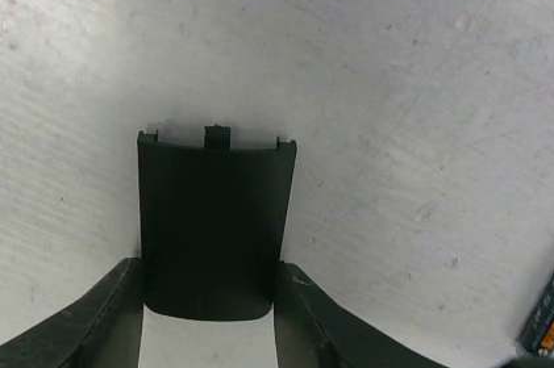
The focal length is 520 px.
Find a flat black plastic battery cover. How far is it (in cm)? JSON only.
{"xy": [208, 204], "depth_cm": 12.9}
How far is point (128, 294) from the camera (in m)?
0.119
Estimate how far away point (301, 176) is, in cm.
13.5
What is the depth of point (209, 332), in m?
0.168
